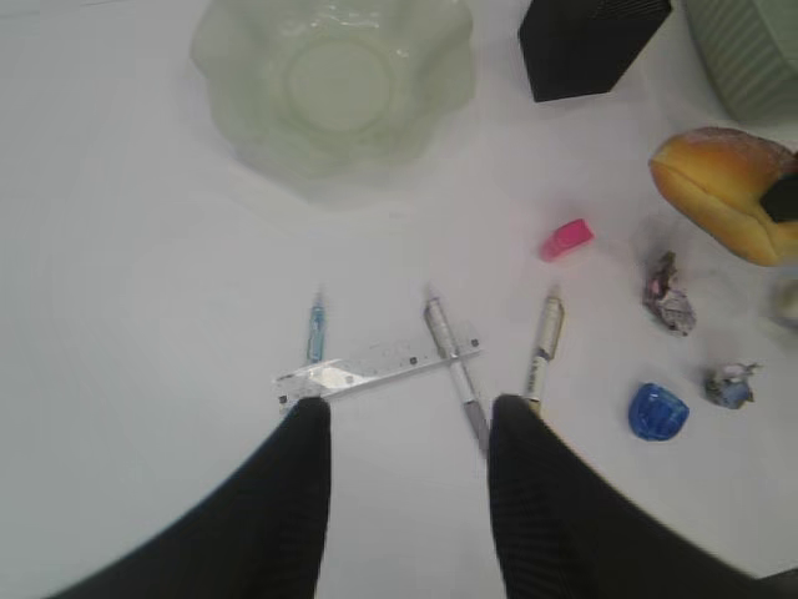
- Which direction, left or right, do you sweep the pink sharpener to get it closer to the gripper, as the camera sees it?
- left
- Which half of the photo would you search to find the pink sharpener, right or left?
- right
